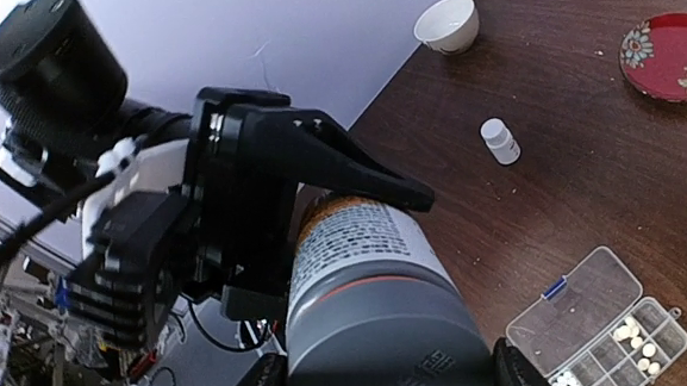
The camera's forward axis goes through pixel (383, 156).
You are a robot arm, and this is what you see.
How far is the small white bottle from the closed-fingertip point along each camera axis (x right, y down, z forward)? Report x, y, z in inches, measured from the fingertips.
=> [5.4, -2.8, 14.7]
